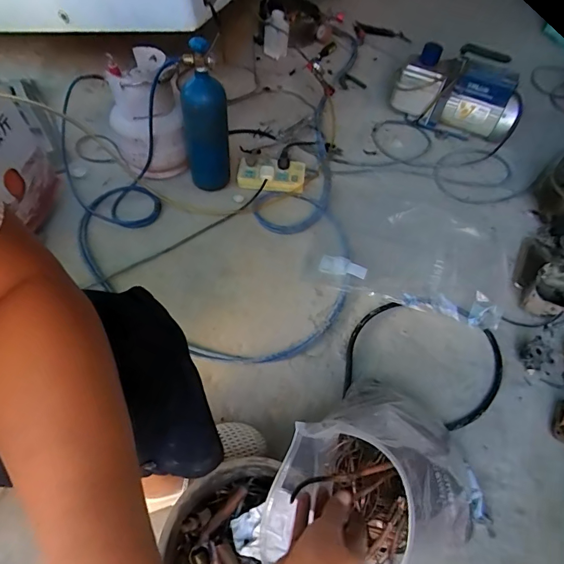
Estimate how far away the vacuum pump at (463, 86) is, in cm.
124.4
